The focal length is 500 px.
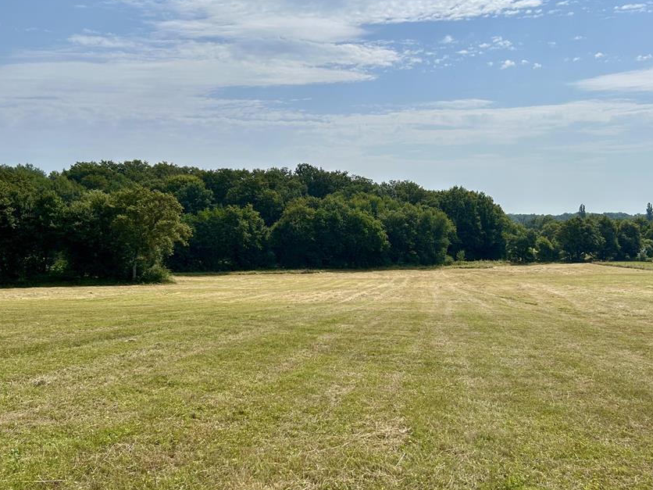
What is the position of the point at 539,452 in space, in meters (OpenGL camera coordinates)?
(3.09, -3.02, -7.45)

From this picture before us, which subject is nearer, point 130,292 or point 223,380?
point 223,380

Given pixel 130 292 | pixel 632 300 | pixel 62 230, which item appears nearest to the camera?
pixel 632 300

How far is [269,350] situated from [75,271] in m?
54.5

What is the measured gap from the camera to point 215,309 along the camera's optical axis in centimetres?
2355

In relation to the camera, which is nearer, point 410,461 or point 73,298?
point 410,461

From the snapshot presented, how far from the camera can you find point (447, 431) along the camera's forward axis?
8.21 metres

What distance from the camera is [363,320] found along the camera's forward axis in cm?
2132

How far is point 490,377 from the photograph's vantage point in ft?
39.0

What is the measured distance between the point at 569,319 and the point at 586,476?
741 inches

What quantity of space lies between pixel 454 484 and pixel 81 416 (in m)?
5.89

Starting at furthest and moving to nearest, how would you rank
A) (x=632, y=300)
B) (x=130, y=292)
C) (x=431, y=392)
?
1. (x=130, y=292)
2. (x=632, y=300)
3. (x=431, y=392)

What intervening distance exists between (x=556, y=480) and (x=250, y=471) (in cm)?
394

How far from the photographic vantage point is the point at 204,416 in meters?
8.53

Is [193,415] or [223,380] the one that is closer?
[193,415]

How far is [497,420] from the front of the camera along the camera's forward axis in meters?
8.78

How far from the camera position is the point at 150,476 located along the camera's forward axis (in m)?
6.36

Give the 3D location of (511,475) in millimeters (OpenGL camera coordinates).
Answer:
(2424, -3024, -6741)

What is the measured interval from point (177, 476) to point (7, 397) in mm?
4652

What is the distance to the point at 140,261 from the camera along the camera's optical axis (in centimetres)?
6227

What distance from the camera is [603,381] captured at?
11.5 m

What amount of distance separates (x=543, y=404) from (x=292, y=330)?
9.39 meters

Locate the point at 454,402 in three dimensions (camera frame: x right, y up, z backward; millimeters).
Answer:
(2458, -3022, -9815)
